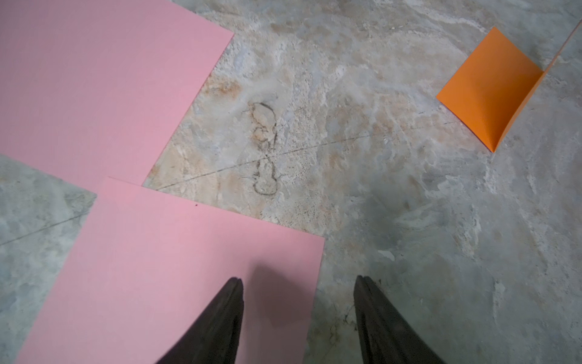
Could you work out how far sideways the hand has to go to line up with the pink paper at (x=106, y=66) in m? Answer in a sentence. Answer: Lining my fingers up with the pink paper at (x=106, y=66) takes a sideways move of 0.116 m left.
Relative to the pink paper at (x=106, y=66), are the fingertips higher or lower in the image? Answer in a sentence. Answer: The fingertips are lower in the image.
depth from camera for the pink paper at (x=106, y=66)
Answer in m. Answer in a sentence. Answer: Looking through the camera, the pink paper at (x=106, y=66) is about 0.123 m away.
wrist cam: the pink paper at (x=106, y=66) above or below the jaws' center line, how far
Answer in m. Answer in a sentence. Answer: In tool coordinates, the vertical delta from the gripper's pointing axis to the pink paper at (x=106, y=66) is 0.090 m up.
